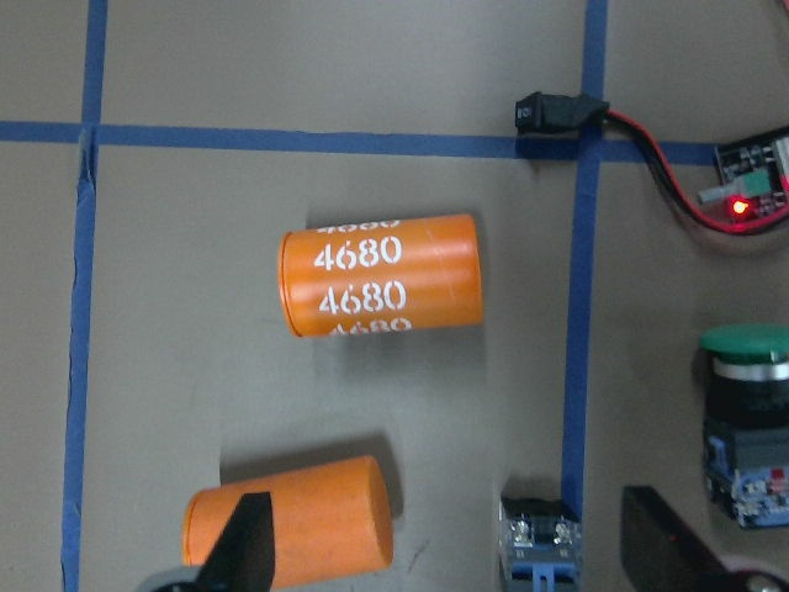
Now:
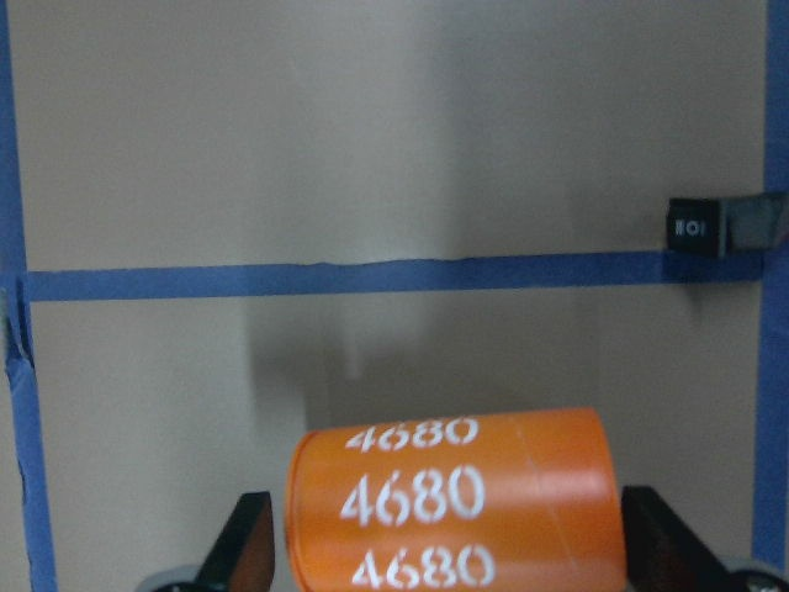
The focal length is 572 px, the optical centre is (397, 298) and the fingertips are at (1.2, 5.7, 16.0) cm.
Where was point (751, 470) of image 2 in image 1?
[568, 285]
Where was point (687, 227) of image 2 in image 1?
[523, 112]
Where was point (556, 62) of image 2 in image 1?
[450, 10]
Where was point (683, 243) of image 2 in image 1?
[521, 124]
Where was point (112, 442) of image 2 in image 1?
[145, 243]
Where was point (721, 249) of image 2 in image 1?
[537, 122]
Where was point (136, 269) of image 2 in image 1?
[174, 127]
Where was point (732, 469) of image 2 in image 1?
[556, 283]
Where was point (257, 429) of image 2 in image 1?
[253, 238]
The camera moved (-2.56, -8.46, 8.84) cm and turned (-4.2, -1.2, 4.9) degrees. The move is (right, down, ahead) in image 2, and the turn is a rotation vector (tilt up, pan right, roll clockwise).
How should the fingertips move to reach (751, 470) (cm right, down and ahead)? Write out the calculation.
In image 1: (568, 285)
Lens distortion: small
With the camera's turn undone = (568, 285) rotated by (4.2, 1.2, -4.9) degrees = (579, 227)
Disparity in y = 227 - 470 = -243 px
Pixels from centre = 227 - 298 = -71 px
Depth = (focal length × move down - pixels from centre × move ahead) / disparity = (572 × (-8.46) - (-71) × 8.84) / (-243) = (-4839.12 - (-627.64)) / (-243) = -4211.48 / (-243) = 17.3 cm
Right of the camera = (x - centre x) × depth / focal length = (751 - 397) × 17.3 / 572 = 10.7 cm
Down from the camera = (y - centre y) × depth / focal length = (470 - 298) × 17.3 / 572 = 5.2 cm
Offset = (right, down, depth) - fingertips = (10.7, 5.2, 17.3) - (1.2, 5.7, 16.0) = (9.5, -0.5, 1.3) cm
Between the fingers? no
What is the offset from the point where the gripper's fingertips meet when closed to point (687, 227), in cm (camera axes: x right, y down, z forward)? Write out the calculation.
In image 1: (523, 112)
Lens distortion: small
With the camera's turn undone = (523, 112) rotated by (4.2, 1.2, -4.9) degrees = (521, 52)
Disparity in y = 52 - 227 = -175 px
Pixels from centre = 52 - 298 = -246 px
Depth = (focal length × move down - pixels from centre × move ahead) / disparity = (572 × (-8.46) - (-246) × 8.84) / (-175) = (-4839.12 - (-2174.64)) / (-175) = -2664.48 / (-175) = 15.2 cm
Right of the camera = (x - centre x) × depth / focal length = (687 - 397) × 15.2 / 572 = 7.7 cm
Down from the camera = (y - centre y) × depth / focal length = (227 - 298) × 15.2 / 572 = -1.9 cm
Offset = (right, down, depth) - fingertips = (7.7, -1.9, 15.2) - (1.2, 5.7, 16.0) = (6.5, -7.6, -0.8) cm
Between the fingers? no
